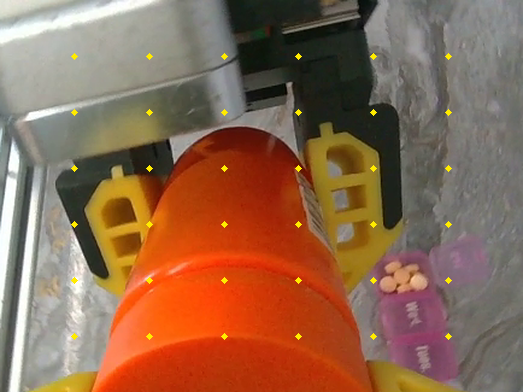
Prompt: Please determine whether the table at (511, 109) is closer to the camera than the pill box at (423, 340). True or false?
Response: false

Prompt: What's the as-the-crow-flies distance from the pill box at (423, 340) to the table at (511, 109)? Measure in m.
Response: 0.21 m

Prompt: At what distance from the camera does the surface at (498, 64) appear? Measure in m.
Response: 0.41 m

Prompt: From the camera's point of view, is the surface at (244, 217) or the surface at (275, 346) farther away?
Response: the surface at (244, 217)

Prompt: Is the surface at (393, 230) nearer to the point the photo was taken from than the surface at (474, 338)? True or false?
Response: true

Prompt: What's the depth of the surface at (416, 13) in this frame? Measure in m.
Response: 0.43 m

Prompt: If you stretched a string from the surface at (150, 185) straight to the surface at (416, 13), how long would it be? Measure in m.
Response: 0.37 m

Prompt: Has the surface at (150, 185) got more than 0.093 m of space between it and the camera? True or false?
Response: true

